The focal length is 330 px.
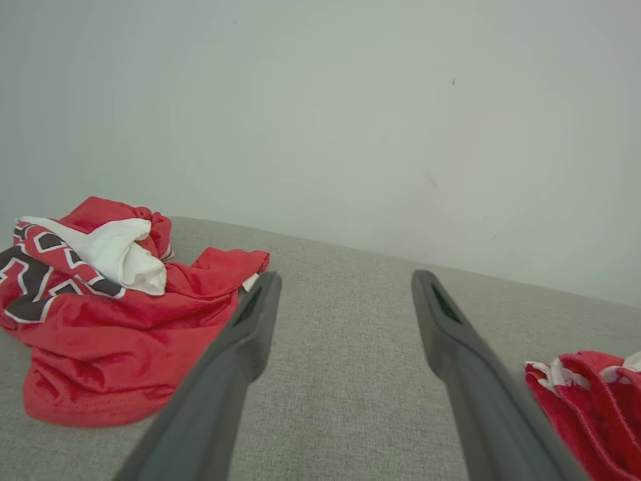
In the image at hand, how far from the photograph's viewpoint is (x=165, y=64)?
56.5cm

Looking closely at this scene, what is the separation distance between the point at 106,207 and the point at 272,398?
0.232 metres

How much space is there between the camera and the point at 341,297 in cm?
32.4

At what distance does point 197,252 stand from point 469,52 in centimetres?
51.3

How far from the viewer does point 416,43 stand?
0.521 m

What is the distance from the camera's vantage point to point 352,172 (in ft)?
1.995

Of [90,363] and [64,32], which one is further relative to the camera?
[64,32]

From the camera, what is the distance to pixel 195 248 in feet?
1.236

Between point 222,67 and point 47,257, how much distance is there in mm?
453

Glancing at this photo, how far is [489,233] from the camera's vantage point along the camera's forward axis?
63.3 cm

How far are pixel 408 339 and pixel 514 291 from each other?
224 millimetres

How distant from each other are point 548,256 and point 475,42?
43.4 cm

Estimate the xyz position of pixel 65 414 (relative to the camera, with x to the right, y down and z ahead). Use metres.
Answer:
(-0.139, 0.095, 0.176)

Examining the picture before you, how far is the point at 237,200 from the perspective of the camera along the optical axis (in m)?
0.648

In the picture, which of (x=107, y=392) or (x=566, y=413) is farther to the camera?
(x=566, y=413)

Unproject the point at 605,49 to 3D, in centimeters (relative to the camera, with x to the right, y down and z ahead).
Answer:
(46.2, -31.1, 49.6)

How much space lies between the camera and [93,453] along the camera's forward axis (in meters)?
0.169

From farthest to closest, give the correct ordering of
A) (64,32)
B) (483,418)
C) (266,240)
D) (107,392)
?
(64,32) → (266,240) → (107,392) → (483,418)

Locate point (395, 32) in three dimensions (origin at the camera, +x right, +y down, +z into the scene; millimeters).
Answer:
(119, -329, 518)

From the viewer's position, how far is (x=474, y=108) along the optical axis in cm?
54.9

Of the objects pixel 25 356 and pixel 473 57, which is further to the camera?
pixel 473 57

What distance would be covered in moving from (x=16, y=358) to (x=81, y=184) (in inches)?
21.67

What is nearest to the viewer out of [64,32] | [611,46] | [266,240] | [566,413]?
[566,413]
